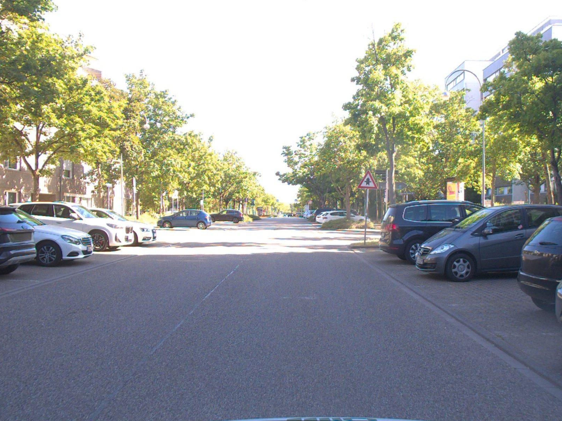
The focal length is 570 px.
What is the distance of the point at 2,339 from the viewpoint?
6.93 m

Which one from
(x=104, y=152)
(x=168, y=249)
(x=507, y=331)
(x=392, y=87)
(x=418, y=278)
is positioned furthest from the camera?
(x=104, y=152)

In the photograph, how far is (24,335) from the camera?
7.08 m

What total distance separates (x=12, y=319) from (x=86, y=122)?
2233cm

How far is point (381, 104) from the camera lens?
2411 centimetres

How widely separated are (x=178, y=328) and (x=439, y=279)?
7.10 metres

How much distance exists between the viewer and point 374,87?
24783mm

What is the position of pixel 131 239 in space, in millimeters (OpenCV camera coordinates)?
(-5364, 996, 20600)

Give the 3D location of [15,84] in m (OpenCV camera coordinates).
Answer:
(-8.30, -3.76, 18.03)

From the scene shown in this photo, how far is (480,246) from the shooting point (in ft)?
39.8

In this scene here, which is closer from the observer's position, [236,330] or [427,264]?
[236,330]

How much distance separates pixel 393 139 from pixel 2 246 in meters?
17.6

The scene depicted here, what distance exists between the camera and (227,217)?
6671cm

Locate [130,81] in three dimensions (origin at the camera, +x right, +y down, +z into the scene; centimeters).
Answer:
(-1168, -953, 4451)

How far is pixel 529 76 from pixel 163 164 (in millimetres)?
30575

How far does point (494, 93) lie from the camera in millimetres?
19770

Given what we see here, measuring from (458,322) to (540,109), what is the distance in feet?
46.1

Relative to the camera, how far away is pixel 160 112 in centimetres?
4271

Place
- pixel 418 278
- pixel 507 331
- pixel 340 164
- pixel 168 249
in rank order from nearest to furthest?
1. pixel 507 331
2. pixel 418 278
3. pixel 168 249
4. pixel 340 164

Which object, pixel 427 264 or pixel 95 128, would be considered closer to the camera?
pixel 427 264

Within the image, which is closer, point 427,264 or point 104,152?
point 427,264

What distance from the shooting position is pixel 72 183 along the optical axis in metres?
46.1

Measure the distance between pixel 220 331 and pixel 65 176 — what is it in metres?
41.4
